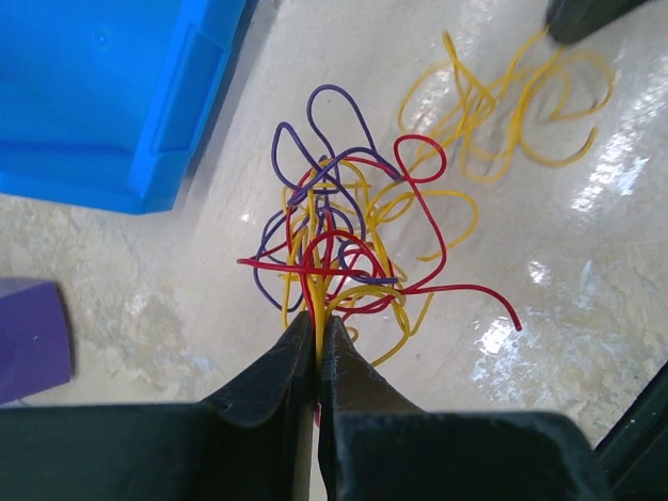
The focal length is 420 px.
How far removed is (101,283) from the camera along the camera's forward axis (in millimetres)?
344

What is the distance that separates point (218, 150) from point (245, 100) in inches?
1.55

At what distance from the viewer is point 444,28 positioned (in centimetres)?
22.8

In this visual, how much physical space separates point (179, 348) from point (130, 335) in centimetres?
4.9

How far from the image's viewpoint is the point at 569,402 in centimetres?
24.2

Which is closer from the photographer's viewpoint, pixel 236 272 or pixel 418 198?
pixel 418 198

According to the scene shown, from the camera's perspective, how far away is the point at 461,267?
249 millimetres

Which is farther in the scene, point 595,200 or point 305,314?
point 595,200

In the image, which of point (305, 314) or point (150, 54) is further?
point (150, 54)

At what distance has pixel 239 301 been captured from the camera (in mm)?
304

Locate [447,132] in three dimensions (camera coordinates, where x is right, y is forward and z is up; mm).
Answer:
(65, 237, 68)

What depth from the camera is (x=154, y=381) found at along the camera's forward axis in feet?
1.133

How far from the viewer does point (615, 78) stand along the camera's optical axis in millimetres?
207

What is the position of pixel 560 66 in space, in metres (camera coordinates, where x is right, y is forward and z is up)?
(0.119, 0.213, 0.096)

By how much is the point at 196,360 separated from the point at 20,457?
0.315m

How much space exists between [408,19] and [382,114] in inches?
2.10

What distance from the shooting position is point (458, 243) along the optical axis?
24.7 cm

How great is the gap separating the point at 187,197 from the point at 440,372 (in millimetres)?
213

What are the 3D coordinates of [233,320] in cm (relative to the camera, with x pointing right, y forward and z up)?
(-7.4, 30.9, -5.2)

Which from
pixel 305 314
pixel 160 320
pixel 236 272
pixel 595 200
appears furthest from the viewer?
pixel 160 320

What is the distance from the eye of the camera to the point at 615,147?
0.696 ft

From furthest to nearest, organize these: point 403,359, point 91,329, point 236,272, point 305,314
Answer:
point 91,329 → point 236,272 → point 403,359 → point 305,314

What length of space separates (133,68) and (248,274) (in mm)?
166
